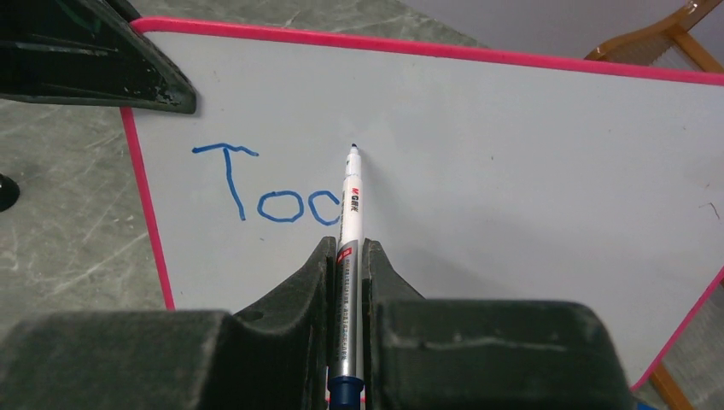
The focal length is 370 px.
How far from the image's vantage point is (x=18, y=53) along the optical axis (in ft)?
0.521

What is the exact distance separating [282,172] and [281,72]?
0.059 m

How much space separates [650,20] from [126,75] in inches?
22.19

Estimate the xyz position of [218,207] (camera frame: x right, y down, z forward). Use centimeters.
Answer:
(-9.6, 0.3, 23.5)

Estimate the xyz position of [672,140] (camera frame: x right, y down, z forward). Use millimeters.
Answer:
(191, -40, 231)

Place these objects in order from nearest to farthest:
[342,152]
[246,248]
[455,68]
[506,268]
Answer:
[455,68]
[342,152]
[246,248]
[506,268]

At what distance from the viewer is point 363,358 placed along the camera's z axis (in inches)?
3.88

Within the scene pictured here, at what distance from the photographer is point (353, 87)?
7.95 inches

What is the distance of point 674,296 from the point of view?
0.989 ft

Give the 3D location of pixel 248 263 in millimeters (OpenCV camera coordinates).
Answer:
(-83, 42, 257)

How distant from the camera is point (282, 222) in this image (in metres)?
0.242

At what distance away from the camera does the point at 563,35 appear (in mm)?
517

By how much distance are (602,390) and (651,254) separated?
31.0 centimetres

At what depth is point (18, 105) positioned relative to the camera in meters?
0.423

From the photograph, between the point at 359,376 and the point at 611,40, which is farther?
the point at 611,40

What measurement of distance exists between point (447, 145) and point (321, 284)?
0.147m

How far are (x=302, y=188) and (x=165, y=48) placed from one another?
103 mm

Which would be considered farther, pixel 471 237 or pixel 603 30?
pixel 603 30

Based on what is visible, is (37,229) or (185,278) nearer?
(185,278)

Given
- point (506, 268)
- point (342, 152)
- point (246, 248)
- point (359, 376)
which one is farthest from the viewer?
point (506, 268)

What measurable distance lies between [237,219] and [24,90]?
0.119m

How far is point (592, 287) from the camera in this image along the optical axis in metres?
0.289

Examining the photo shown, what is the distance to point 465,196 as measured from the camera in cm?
24.1
